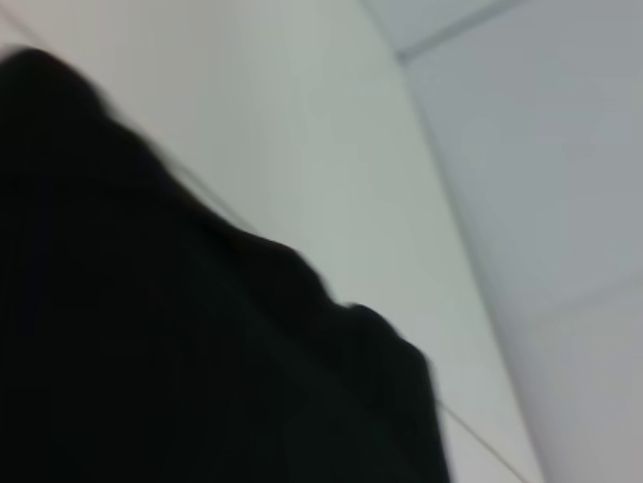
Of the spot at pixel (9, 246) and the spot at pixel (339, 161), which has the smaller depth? the spot at pixel (9, 246)
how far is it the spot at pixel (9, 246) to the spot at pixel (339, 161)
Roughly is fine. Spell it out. forty centimetres
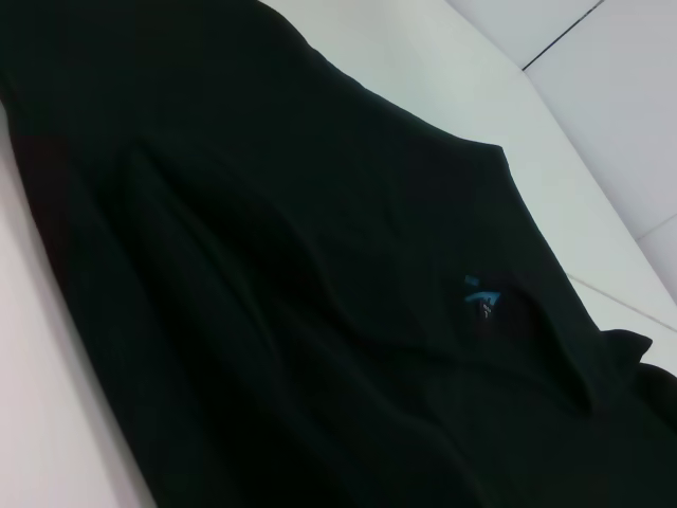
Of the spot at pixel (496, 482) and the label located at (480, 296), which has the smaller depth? the spot at pixel (496, 482)
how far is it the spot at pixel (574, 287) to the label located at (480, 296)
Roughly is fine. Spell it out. twenty-two centimetres
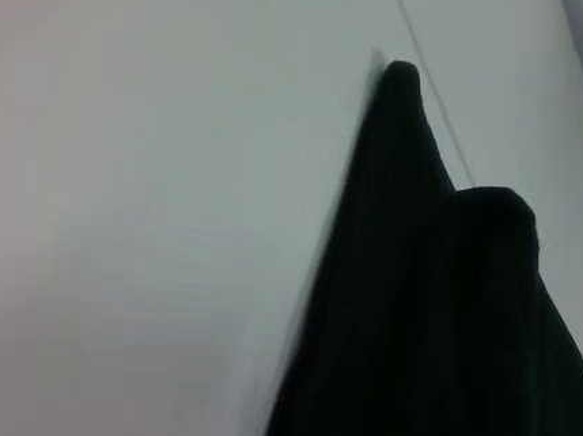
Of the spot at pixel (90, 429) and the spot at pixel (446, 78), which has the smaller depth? the spot at pixel (90, 429)
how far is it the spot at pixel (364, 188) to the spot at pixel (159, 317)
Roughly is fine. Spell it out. twelve centimetres
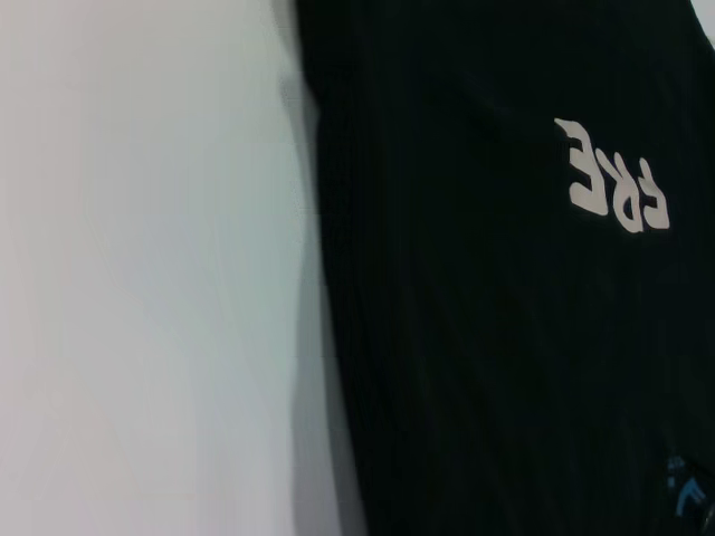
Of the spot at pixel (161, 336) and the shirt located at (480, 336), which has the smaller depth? the spot at pixel (161, 336)
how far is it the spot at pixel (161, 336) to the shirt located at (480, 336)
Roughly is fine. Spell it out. thirteen centimetres
